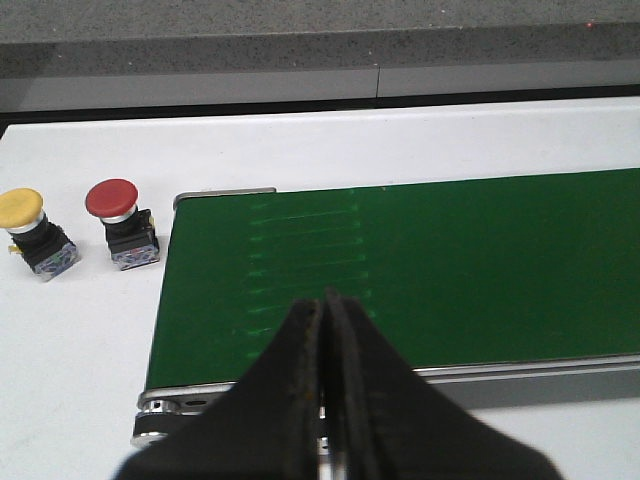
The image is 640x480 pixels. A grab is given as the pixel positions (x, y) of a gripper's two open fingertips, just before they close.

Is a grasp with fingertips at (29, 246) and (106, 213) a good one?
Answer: No

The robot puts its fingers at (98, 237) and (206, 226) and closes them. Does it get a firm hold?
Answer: No

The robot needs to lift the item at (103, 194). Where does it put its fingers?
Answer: [[86, 238], [159, 206]]

